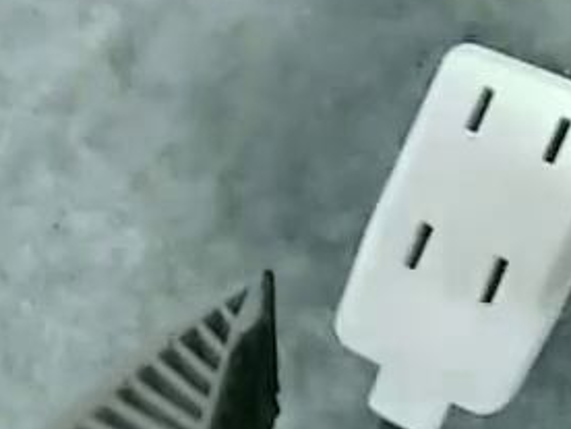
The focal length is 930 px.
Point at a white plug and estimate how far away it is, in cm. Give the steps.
Pixel: (489, 210)
Endpoints: (396, 423), (551, 72)
Size in the image = √((551 − 396)² + (423 − 72)²) = 384 px
Actual size ≈ 5.8 cm
Depth = focal length × actual size / size in the image = 930 × 5.8 / 384 = 14.0 cm
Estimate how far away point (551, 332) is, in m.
0.151
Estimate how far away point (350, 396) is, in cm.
16.0
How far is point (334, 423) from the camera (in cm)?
16.0
